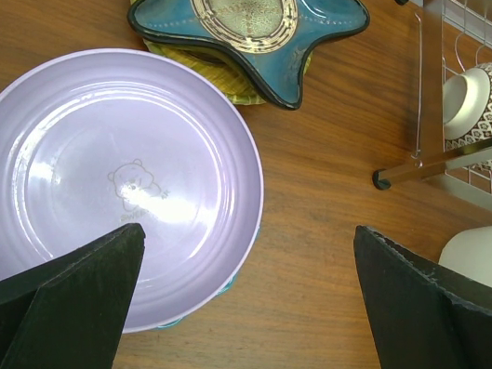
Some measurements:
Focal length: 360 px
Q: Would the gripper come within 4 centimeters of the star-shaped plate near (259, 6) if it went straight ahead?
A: Yes.
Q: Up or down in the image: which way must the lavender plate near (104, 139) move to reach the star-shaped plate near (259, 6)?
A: up
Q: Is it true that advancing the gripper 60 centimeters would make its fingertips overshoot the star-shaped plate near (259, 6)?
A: Yes.
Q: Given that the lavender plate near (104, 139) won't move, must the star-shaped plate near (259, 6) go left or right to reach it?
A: left
